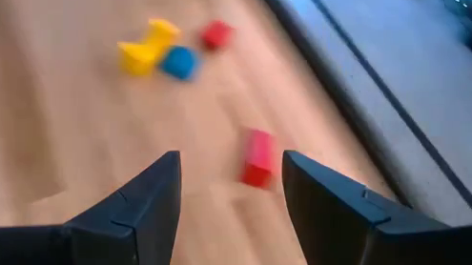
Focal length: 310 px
Euclidean distance, fingertips → the red wedge at column 256, row 157?
About 20.4 cm

